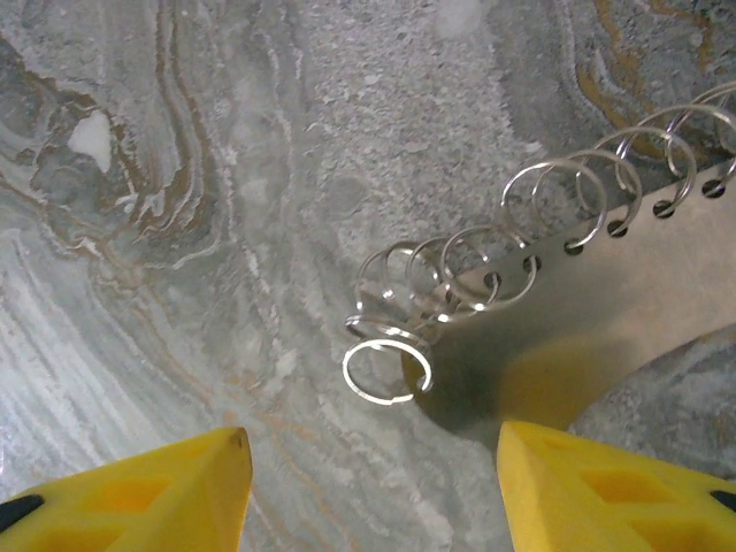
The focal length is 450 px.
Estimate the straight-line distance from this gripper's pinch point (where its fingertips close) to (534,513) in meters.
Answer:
0.033

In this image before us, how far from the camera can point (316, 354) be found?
13.0 cm

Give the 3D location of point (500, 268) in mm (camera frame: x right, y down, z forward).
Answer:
(33, -2, 112)

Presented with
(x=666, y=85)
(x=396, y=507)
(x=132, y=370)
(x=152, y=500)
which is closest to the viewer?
(x=152, y=500)

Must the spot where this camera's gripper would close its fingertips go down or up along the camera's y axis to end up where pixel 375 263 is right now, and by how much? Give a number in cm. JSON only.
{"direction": "up", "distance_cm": 3.9}

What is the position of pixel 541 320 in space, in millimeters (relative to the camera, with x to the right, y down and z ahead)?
(42, 11, 110)

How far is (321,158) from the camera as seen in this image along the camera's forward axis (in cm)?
12.8

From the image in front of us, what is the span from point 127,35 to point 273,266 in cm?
9.5

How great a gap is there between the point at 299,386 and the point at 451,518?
55 millimetres

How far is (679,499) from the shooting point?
62 mm

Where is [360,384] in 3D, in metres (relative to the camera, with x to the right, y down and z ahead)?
(-0.003, 0.030, 0.126)

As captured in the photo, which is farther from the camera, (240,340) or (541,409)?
(240,340)

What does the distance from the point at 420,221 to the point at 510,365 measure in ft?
0.142

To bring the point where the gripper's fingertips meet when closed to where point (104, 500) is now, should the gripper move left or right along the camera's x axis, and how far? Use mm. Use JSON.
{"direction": "left", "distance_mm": 42}

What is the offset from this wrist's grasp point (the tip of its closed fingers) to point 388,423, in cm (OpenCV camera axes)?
(0.4, 0.5, 3.0)

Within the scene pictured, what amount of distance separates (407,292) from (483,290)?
0.065 ft

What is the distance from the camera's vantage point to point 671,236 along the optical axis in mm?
101

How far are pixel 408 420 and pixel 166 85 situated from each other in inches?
5.06

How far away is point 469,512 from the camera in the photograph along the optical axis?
0.117 metres

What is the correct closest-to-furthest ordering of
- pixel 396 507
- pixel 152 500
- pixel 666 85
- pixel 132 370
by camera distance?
pixel 152 500
pixel 666 85
pixel 396 507
pixel 132 370

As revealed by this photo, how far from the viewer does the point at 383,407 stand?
4.87 inches

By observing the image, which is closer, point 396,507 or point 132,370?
point 396,507

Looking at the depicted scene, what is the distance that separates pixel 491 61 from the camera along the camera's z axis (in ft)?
0.367

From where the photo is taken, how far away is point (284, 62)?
0.428 feet

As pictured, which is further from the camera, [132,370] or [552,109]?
[132,370]

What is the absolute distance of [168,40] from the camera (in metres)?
0.143

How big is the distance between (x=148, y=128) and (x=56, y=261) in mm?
62
